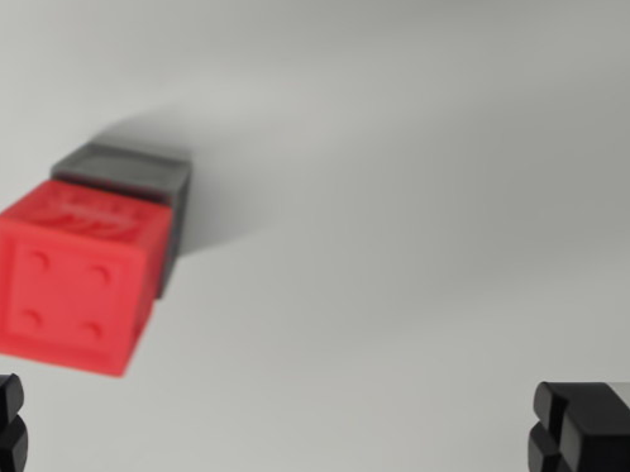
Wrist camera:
In camera coordinates, the spot at pixel <512, 271> has a depth of 35 cm.
The z-distance from the camera to the spot at pixel <428, 52> is 31 cm.
Seen from the camera, the spot at pixel <502, 408> lies at a depth of 38 cm.
How much farther the spot at pixel <378, 291> is than the spot at pixel <153, 268> from the camera: 9 cm.
The camera depth at the spot at pixel <543, 272> is 35 cm.
The vector from the spot at pixel <502, 408> to the spot at pixel <378, 291> has a length of 10 cm.
The depth of the spot at pixel <57, 20> is 30 cm.
